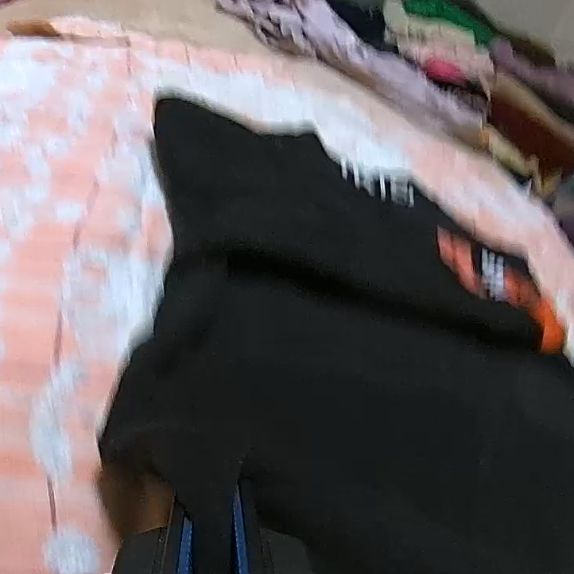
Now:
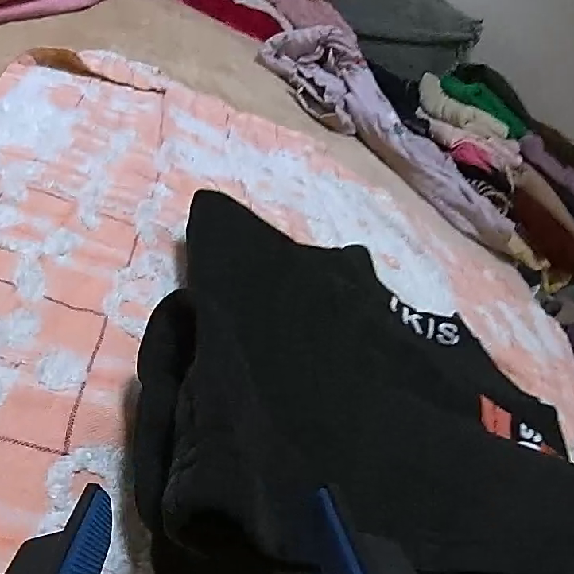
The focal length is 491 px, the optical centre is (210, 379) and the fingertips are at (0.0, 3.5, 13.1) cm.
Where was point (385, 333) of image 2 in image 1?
[338, 197]
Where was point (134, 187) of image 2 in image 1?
[111, 107]
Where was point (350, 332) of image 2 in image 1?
[304, 199]
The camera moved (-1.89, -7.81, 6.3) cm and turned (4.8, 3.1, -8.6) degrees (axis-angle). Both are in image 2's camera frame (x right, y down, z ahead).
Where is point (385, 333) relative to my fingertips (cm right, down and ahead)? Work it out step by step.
In image 1: (338, 197)
Lens distortion: too large to triangulate
Depth by eye ~ 28.4 cm
Right of the camera ~ 10.7 cm
Down from the camera ~ -2.8 cm
From the fingertips = (right, down, depth) - fingertips = (10.7, -2.8, 28.4) - (0.0, 3.5, 13.1) = (10.7, -6.3, 15.3) cm
Is that point where the fingertips would close? no
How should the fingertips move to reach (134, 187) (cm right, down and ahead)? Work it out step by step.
In image 1: (111, 107)
Lens distortion: too large to triangulate
Depth by eye ~ 29.9 cm
Right of the camera ~ -4.9 cm
Down from the camera ~ -12.5 cm
From the fingertips = (right, down, depth) - fingertips = (-4.9, -12.5, 29.9) - (0.0, 3.5, 13.1) = (-4.9, -16.0, 16.8) cm
Is that point where the fingertips would close? no
